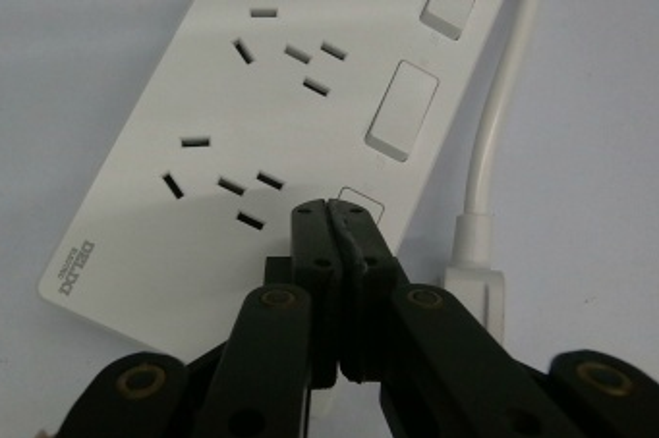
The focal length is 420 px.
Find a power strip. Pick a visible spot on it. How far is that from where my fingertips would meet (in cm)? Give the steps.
Where the fingertips would meet: at (335, 239), depth ~ 11.2 cm
Power strip: at (296, 110), depth ~ 12.2 cm
Forward = object depth - fingertip depth = 12.2 - 11.2 = 1.0 cm
Right of the fingertips ~ -1.0 cm
Down from the fingertips ~ -3.7 cm
Total distance = sqrt(forward**2 + right**2 + down**2) = sqrt(1.0**2 + (-1.0)**2 + (-3.7)**2) = 4.0 cm
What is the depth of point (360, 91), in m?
0.125
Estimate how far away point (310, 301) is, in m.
0.072
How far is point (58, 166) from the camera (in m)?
0.133
